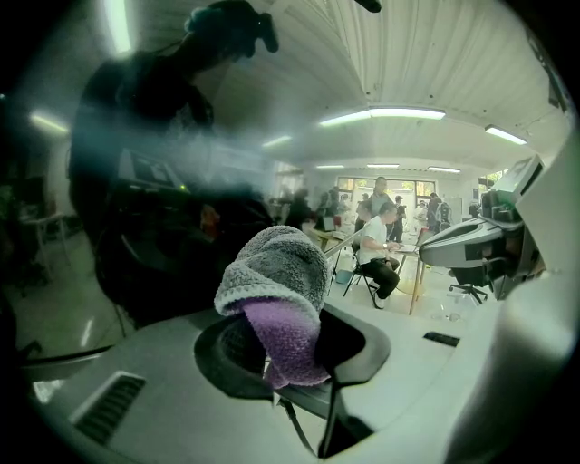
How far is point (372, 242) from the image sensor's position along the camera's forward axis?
1.435 meters

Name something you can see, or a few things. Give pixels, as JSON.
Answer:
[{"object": "bunched grey-and-purple cloth", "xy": [276, 276]}]

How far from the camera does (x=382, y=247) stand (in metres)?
1.445

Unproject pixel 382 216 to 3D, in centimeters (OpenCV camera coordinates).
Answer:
(114.0, -16.8, 150.6)

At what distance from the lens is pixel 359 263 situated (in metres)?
1.622

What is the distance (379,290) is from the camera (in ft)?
4.641

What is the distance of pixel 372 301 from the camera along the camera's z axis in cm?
150.3

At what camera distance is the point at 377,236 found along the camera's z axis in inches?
56.90

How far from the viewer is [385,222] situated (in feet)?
5.039

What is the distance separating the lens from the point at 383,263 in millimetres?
1462
